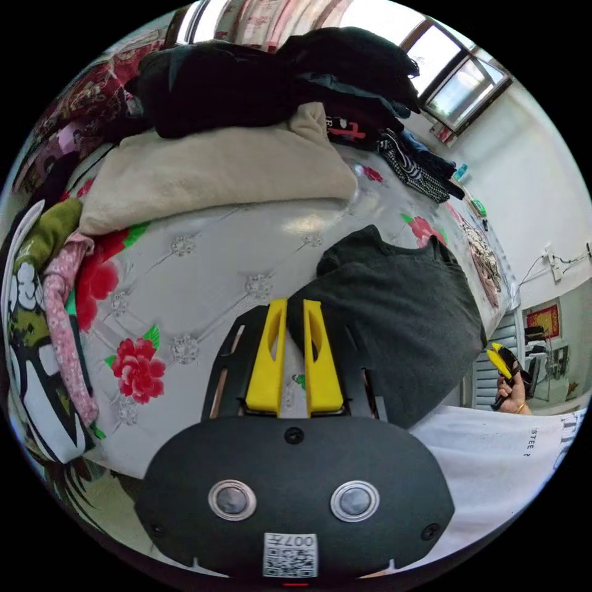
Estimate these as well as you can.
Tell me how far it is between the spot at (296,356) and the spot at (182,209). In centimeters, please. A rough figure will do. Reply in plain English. Taking depth into account, the spot at (296,356) and the spot at (182,209) are 28 centimeters apart.
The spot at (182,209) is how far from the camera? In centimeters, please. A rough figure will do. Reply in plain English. The range from the camera to the spot at (182,209) is 22 centimeters.
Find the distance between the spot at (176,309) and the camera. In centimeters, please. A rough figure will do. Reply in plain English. The spot at (176,309) appears at a camera distance of 19 centimeters.
